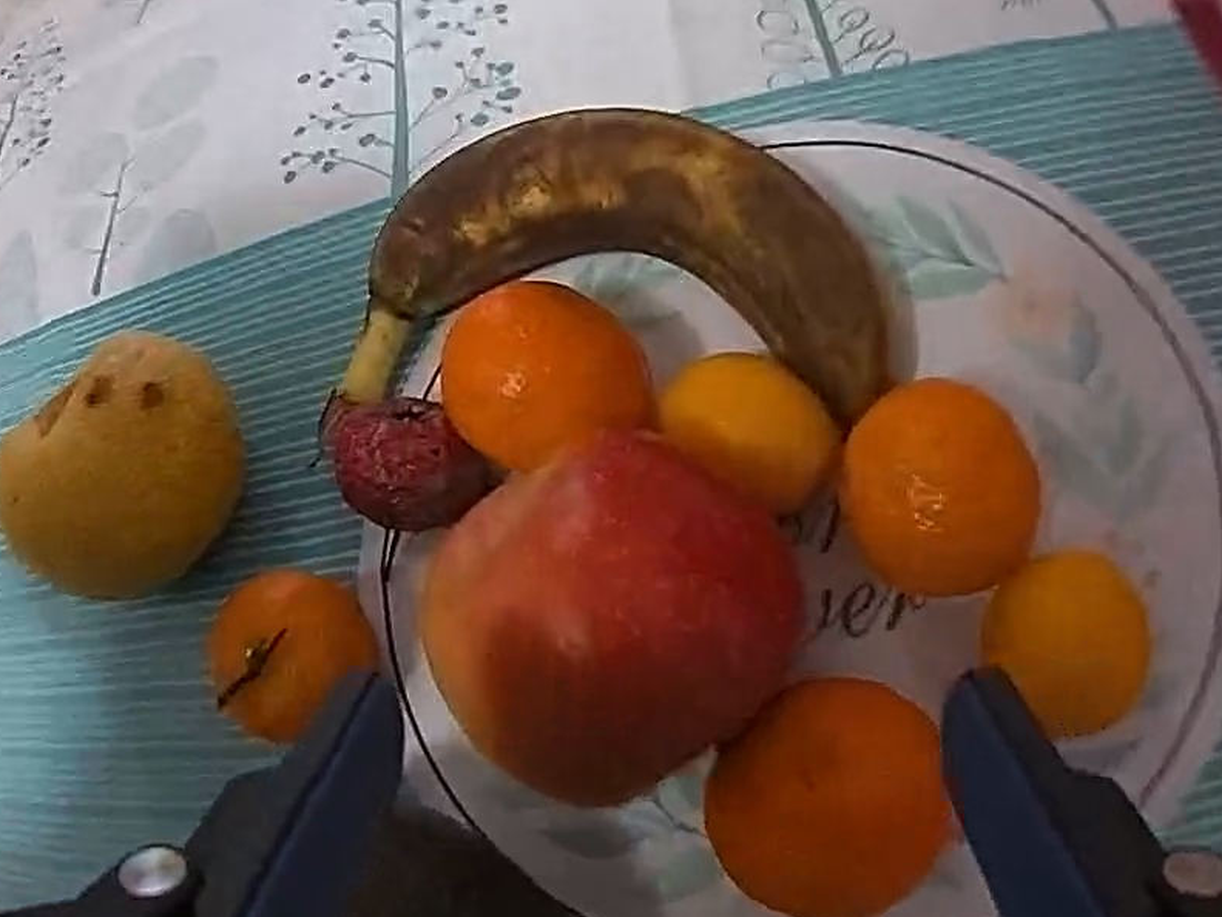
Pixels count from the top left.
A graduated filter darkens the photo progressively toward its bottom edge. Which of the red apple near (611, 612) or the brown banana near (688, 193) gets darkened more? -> the red apple
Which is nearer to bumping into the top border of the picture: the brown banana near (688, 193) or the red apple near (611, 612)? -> the brown banana
